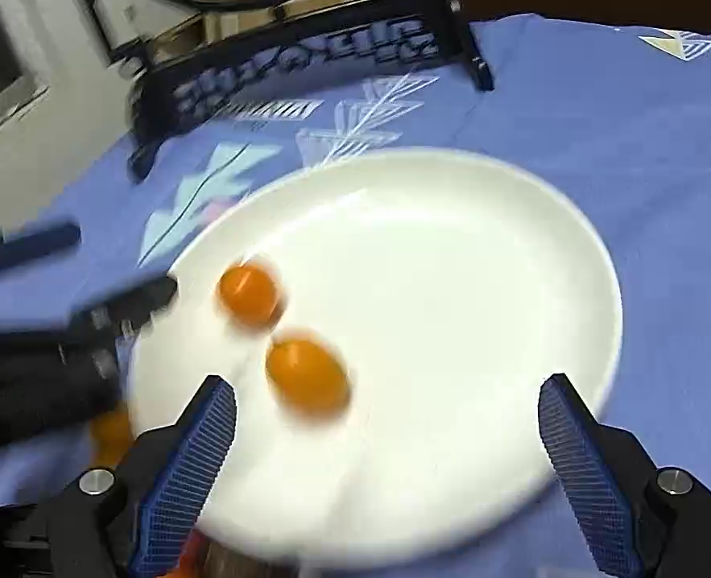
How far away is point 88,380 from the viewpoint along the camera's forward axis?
0.444 ft

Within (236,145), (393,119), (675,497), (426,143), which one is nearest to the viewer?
(675,497)

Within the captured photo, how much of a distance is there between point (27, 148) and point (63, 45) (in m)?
0.305

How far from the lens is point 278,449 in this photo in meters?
0.231

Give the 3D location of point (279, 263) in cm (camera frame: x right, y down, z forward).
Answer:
(-4.9, -1.6, 31.8)

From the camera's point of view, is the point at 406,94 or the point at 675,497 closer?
the point at 675,497

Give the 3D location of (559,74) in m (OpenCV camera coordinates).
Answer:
(0.200, -0.210, 0.427)

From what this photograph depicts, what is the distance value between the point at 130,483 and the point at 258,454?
0.522 ft

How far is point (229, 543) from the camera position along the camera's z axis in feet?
0.579

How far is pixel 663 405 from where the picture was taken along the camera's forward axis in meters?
0.193

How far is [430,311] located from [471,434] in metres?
0.077

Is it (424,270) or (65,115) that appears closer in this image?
(424,270)

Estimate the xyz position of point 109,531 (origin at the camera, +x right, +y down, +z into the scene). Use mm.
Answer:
(-41, 41, 68)

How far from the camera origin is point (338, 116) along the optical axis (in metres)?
0.466

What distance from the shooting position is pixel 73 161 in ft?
4.092

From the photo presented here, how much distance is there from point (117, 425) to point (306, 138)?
0.312m

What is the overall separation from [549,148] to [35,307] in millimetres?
454

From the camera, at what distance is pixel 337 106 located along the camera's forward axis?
0.483 meters

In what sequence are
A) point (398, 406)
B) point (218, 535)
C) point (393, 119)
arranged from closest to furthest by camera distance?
1. point (218, 535)
2. point (398, 406)
3. point (393, 119)

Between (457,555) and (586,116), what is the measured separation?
0.350m

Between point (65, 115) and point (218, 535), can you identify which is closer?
point (218, 535)

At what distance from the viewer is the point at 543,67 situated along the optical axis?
0.443 metres

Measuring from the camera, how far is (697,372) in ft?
0.644
